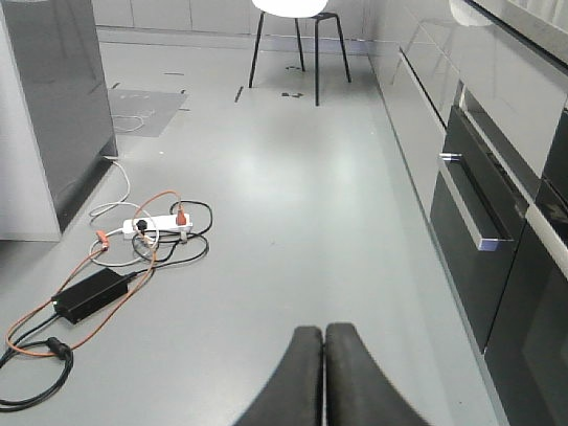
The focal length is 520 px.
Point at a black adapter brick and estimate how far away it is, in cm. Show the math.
Position in the image: (100, 288)
Edges: (83, 279), (99, 309)
Size in the image = √((99 - 83)² + (309 - 279)²) = 34 px
True size ≈ 9.8 cm
Depth = focal length × true size / size in the image = 520 × 9.8 / 34 = 149.9 cm
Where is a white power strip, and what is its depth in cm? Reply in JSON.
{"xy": [165, 222], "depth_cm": 173.9}
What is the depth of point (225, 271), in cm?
159.4
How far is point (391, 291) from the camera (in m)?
1.565
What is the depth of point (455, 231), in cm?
145.4
